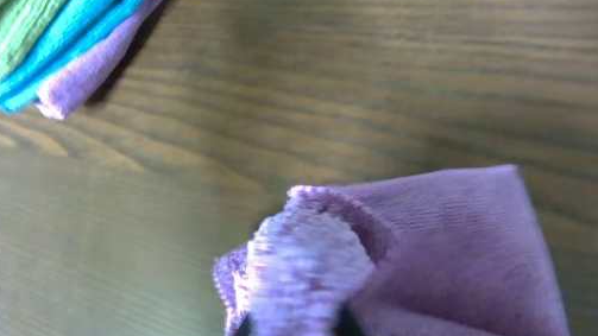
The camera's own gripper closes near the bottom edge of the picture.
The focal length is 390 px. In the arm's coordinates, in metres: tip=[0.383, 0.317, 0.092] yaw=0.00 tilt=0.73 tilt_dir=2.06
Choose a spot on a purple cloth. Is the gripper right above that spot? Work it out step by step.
Purple cloth: at (67, 89)
Spot straight below the gripper: (373, 289)
Gap right in the picture ~ -0.182 m
Gap up in the picture ~ 0.117 m
Picture right, in the arm's axes = (cos(yaw), sin(yaw)) = (cos(0.00), sin(0.00)) = (1.000, 0.000)
Picture up, in the arm's axes = (-sin(yaw), cos(yaw)) = (0.000, 1.000)
Move = gap right * picture right + gap up * picture up = -0.182 * (1.000, 0.000) + 0.117 * (0.000, 1.000) = (-0.182, 0.117) m
New position = tip + move = (0.383, 0.317) + (-0.182, 0.117) = (0.201, 0.434) m
Length of the move = sqrt((-0.182)**2 + 0.117**2) = 0.216 m
Lined up (within 0.02 m)? 0.216 >= 0.02, so no
